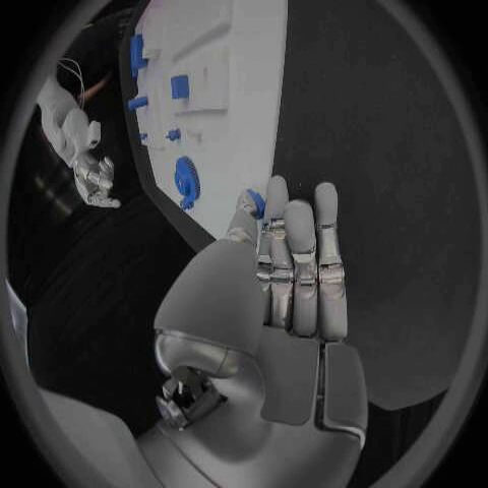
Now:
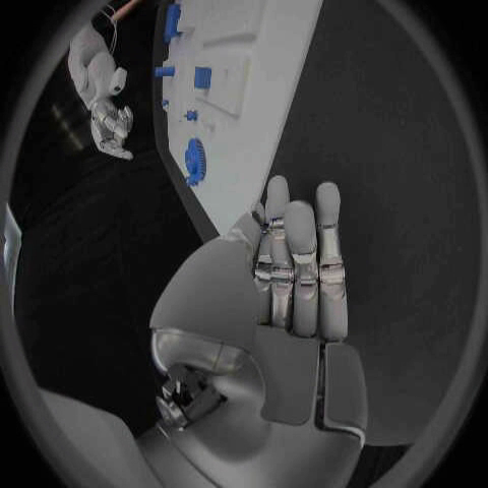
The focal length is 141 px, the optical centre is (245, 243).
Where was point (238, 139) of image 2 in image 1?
[230, 135]
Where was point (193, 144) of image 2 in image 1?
[181, 164]
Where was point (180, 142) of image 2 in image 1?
[167, 170]
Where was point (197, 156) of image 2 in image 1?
[188, 174]
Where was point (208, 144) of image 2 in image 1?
[198, 157]
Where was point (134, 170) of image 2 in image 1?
[127, 220]
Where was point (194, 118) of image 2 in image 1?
[177, 137]
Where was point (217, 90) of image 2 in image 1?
[197, 94]
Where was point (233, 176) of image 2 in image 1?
[232, 178]
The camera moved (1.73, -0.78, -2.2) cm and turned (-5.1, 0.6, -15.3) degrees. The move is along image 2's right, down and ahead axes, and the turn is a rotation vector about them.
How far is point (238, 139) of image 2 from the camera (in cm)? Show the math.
In image 1: (230, 135)
Lens distortion: too large to triangulate
Depth ≈ 14.3 cm
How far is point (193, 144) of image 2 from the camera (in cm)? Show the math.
In image 1: (181, 164)
Lens distortion: too large to triangulate
Depth ≈ 20.0 cm
